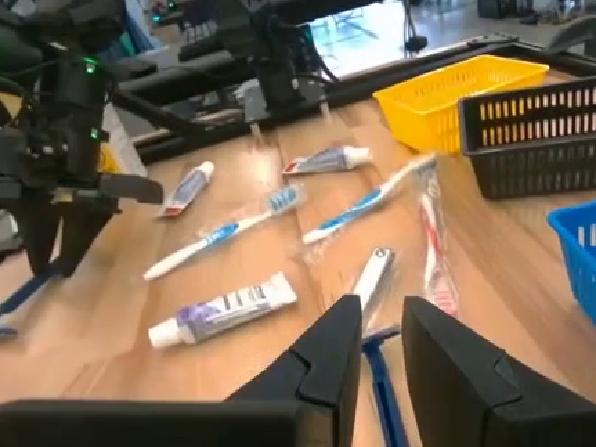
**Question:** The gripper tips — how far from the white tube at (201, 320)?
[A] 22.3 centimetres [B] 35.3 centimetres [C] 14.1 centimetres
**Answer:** A

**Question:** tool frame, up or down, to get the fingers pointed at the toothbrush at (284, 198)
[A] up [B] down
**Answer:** B

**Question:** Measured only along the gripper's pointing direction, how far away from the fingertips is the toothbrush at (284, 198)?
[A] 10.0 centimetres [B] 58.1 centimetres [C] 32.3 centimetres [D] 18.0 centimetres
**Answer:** C

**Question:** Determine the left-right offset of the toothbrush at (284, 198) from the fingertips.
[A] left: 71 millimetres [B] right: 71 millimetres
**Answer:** A

